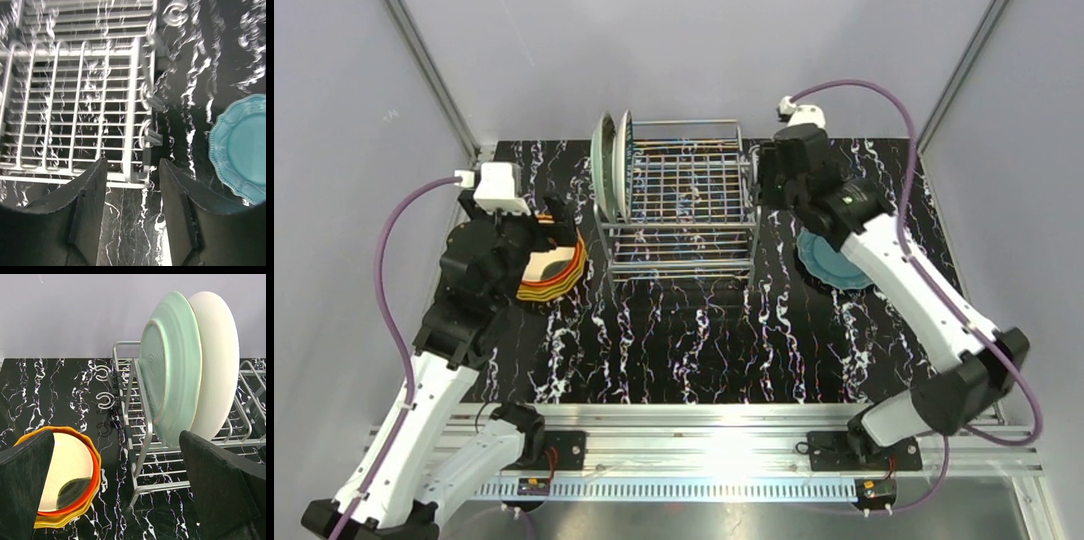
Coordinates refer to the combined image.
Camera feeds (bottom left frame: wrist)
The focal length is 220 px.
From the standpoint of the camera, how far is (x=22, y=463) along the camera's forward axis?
97mm

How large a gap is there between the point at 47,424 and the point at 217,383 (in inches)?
17.42

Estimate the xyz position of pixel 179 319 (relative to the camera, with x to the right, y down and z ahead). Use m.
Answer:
(0.047, -0.088, 0.219)

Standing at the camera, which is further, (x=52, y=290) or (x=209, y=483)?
(x=52, y=290)

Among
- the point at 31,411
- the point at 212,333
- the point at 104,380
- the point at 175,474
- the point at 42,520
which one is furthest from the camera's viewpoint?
the point at 104,380

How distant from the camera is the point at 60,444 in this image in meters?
0.43

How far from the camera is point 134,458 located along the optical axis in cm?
41.8

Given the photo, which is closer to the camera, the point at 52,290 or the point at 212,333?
the point at 212,333

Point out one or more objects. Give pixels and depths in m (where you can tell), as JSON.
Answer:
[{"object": "mint plate", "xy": [170, 368], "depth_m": 0.224}, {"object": "cream plate", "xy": [217, 363], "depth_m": 0.207}, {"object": "wire hooks", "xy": [104, 400]}]

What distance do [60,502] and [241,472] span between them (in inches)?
14.31

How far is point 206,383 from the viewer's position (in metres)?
0.21

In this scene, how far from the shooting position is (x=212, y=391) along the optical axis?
0.21 metres

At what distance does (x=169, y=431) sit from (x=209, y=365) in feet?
0.29

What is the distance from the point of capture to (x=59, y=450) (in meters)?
0.43

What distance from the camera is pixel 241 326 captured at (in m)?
0.68

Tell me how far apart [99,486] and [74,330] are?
432 mm

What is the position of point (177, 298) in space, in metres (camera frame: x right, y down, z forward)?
(0.047, -0.116, 0.233)

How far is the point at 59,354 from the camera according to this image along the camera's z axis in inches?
26.48
